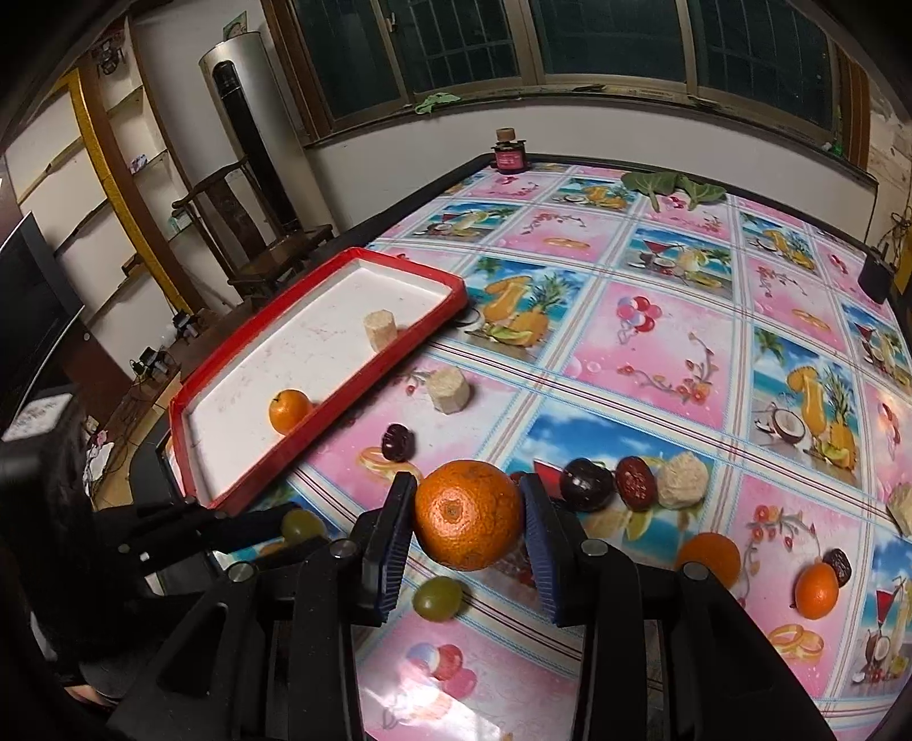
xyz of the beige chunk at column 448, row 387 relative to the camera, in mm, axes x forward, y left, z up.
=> (231, 11, 3)
